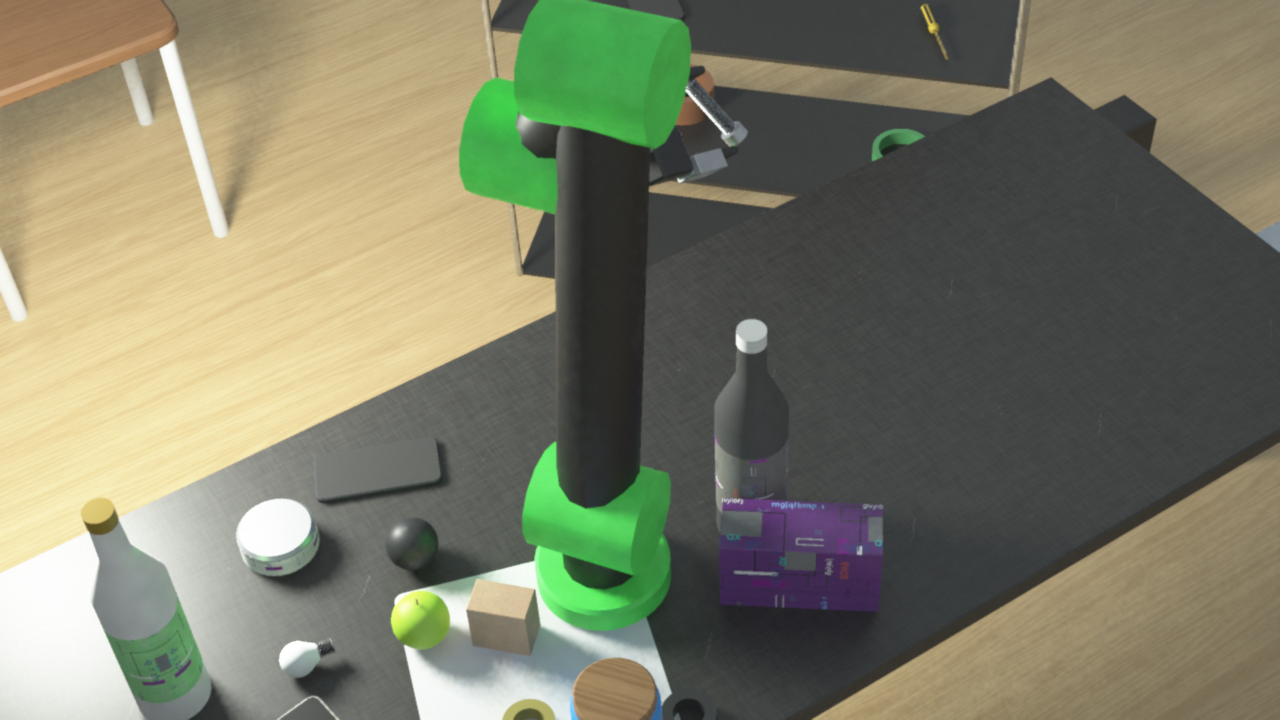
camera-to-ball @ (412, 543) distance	1.93m
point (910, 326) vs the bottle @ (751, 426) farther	Point (910, 326)
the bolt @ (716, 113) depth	1.89m
